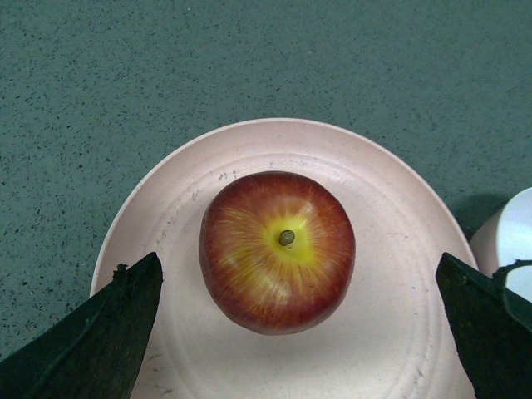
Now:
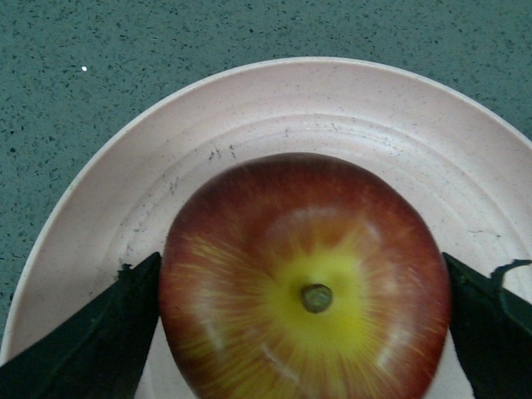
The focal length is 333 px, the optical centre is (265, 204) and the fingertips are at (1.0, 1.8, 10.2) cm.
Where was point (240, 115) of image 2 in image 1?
[241, 152]
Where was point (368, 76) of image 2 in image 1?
[324, 132]
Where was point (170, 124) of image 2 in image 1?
[197, 154]
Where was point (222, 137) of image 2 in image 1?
[228, 165]
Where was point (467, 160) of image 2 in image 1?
[386, 188]
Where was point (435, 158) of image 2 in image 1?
[367, 185]
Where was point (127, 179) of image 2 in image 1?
[166, 187]
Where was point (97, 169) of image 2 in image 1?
[152, 178]
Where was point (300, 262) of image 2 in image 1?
[278, 221]
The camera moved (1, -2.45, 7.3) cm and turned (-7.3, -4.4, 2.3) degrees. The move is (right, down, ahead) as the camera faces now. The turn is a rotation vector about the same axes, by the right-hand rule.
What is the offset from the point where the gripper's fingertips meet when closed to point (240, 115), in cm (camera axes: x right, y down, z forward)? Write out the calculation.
In image 1: (241, 152)
Lens distortion: small
Corrected for the turn = (241, 152) rotated by (7.3, 4.4, -2.3) degrees = (263, 108)
Shift in x = 263 - 240 = 23 px
Pixels from centre = 263 - 265 = -2 px
Depth = (focal length * move right - pixels from centre * move ahead) / shift = (333 * 1 - (-2) * 7.3) / 23 = (333 - (-14.6)) / 23 = 347.6 / 23 = 15.1 cm
Right of the camera = (x - centre x) * depth / focal length = (240 - 265) * 15.1 / 333 = -1.1 cm
Down from the camera = (y - centre y) * depth / focal length = (115 - 204) * 15.1 / 333 = -4.0 cm
From the fingertips = (right, down, depth) - fingertips = (-1.1, -4.0, 15.1) - (1.0, 1.8, 10.2) = (-2.1, -5.8, 4.9) cm
Between the fingers? no
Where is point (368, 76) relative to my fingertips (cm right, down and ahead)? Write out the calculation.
In image 1: (324, 132)
Lens distortion: small, but the parallax is too slight for a reliable depth
Depth ~ 14.5 cm
Right of the camera = (x - centre x) * depth / focal length = (368 - 265) * 14.5 / 333 = 4.5 cm
Down from the camera = (y - centre y) * depth / focal length = (76 - 204) * 14.5 / 333 = -5.6 cm
From the fingertips = (right, down, depth) - fingertips = (4.5, -5.6, 14.5) - (1.0, 1.8, 10.2) = (3.5, -7.4, 4.3) cm
Between the fingers? no
